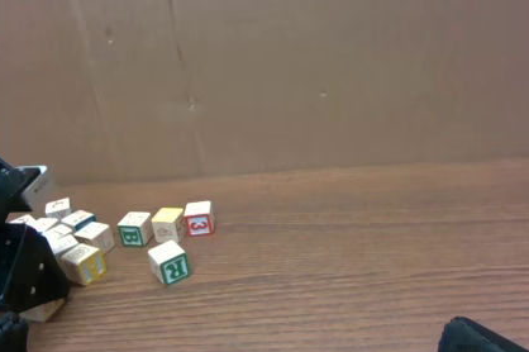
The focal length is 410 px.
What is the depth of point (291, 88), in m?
0.578
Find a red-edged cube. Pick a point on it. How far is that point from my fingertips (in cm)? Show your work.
Where the fingertips would meet: pixel (243, 336), depth ≈ 9.5 cm
Red-edged cube: pixel (199, 213), depth ≈ 48.2 cm
Forward = object depth - fingertip depth = 48.2 - 9.5 = 38.7 cm
Right of the fingertips ≈ -5.3 cm
Down from the fingertips ≈ -0.2 cm
Straight-line distance = √(forward² + right² + down²) = √(38.7² + (-5.3)² + (-0.2)²) = 39.1 cm
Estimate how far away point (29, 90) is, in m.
0.634
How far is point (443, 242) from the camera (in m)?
0.420
